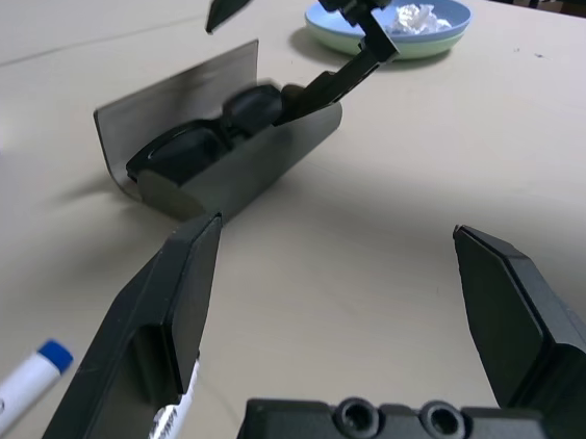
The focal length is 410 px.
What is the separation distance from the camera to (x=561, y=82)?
0.404 meters

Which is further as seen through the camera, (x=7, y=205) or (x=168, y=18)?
(x=168, y=18)

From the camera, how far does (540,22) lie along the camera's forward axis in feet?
1.829

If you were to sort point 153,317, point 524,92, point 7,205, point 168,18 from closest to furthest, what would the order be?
point 153,317
point 7,205
point 524,92
point 168,18

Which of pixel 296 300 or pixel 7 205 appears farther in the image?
pixel 7 205

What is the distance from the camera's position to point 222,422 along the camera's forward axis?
163mm

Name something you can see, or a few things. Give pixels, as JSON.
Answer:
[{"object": "grey glasses case", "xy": [231, 156]}]

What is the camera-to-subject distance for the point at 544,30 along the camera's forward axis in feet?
1.738

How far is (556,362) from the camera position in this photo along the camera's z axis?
0.076 metres

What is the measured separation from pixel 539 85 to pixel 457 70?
0.081m

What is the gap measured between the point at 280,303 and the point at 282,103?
0.158 metres

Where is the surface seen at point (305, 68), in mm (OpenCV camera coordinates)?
(13, -159, 426)

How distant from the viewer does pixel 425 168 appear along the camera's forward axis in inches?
11.49

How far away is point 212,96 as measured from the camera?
0.310 m

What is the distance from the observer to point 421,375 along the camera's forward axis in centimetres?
17.8

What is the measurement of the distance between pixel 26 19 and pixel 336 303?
1.848 feet

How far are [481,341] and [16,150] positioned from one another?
336 millimetres

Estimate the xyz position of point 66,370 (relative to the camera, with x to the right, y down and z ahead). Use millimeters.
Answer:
(-98, 66, 178)
